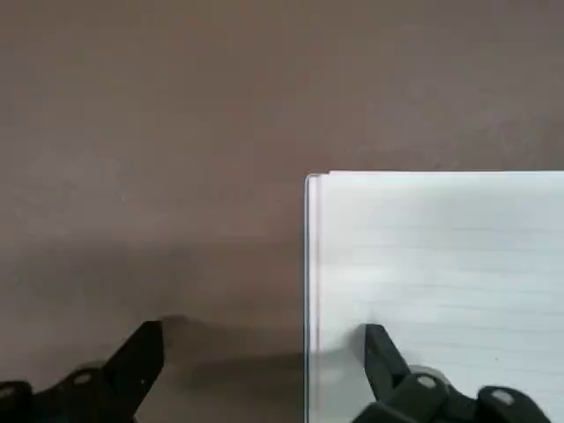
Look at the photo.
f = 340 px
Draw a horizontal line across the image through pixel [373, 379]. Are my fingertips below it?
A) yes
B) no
B) no
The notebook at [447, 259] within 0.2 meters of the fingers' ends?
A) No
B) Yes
B) Yes
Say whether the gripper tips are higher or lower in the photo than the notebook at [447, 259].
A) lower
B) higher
A) lower
